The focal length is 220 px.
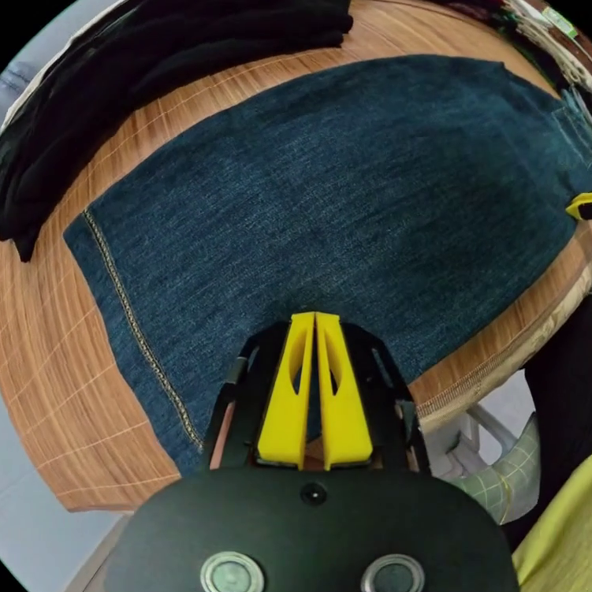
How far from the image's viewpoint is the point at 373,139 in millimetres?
200

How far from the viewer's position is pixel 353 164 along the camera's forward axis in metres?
0.200

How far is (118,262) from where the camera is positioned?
20.0cm

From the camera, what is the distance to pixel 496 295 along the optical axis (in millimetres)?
175

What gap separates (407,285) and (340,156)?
0.473ft

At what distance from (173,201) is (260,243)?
110 millimetres

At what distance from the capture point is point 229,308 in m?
0.202

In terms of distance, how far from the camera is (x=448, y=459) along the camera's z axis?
699 millimetres

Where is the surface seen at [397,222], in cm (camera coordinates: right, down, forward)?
(9.5, -7.1, 19.3)

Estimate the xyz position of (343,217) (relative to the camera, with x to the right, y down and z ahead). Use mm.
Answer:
(43, -74, 198)

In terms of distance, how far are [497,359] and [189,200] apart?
37.9 cm

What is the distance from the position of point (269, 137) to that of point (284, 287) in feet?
0.531

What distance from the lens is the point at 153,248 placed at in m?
0.205

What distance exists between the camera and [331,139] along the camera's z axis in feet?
0.663

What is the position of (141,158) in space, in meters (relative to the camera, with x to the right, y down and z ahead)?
(-0.204, -0.185, 0.224)

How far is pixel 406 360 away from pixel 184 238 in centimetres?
24.2

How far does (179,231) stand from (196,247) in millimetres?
28

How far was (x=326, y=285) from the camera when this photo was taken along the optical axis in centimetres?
19.8
